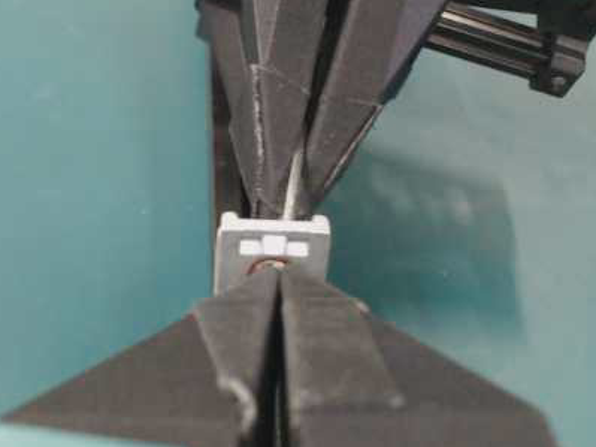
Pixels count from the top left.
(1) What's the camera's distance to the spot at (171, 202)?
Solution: 26.3 centimeters
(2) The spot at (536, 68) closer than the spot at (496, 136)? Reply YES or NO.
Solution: YES
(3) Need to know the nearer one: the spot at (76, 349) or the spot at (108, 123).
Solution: the spot at (76, 349)
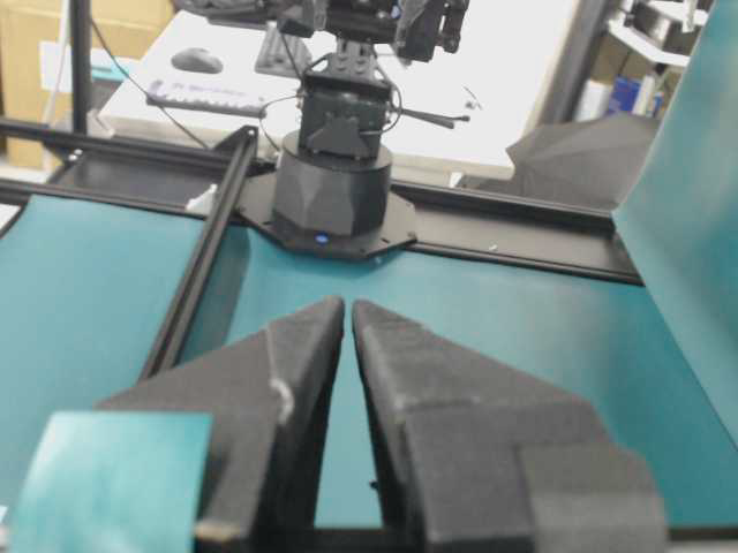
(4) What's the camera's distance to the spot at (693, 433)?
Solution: 64.2 centimeters
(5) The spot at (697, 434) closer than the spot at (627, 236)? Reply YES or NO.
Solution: YES
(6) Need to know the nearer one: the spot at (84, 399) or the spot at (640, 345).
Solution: the spot at (84, 399)
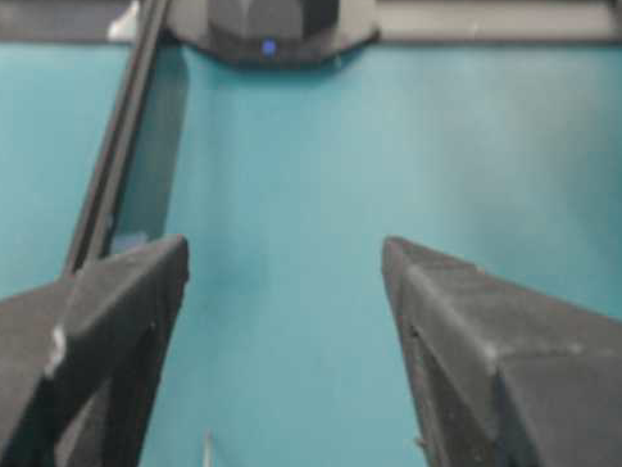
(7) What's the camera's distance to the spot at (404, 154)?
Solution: 63.4 centimeters
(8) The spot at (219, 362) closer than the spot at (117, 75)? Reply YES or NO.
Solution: YES
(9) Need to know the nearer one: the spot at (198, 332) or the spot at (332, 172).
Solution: the spot at (198, 332)
